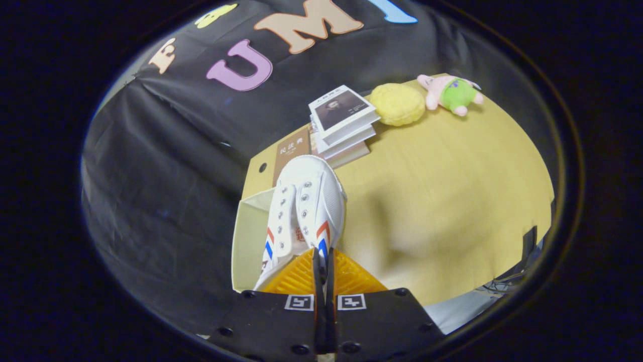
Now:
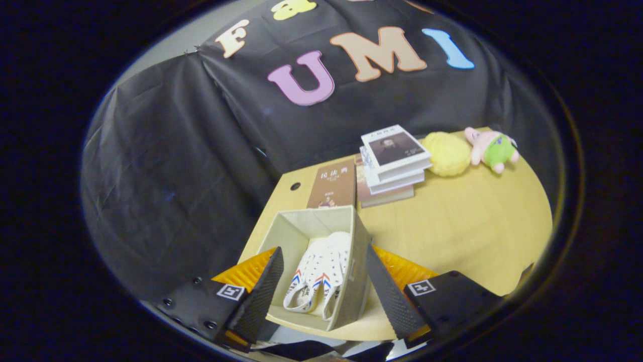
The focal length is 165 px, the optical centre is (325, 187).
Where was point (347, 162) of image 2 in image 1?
[302, 132]
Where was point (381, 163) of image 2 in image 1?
[325, 127]
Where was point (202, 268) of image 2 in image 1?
[211, 269]
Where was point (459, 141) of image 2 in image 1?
[409, 89]
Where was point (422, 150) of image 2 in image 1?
[366, 105]
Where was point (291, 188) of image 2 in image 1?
[260, 170]
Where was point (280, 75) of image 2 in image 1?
[217, 70]
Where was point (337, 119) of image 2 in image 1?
[283, 94]
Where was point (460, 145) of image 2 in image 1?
[409, 93]
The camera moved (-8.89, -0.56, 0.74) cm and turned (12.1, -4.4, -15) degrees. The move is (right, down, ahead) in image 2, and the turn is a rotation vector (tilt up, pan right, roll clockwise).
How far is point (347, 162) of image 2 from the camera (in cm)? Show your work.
Match in image 1: (302, 132)
Lens distortion: too large to triangulate
Depth ≈ 66.8 cm
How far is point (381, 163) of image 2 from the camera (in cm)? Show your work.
Match in image 1: (325, 127)
Lens distortion: too large to triangulate
Depth ≈ 45.3 cm
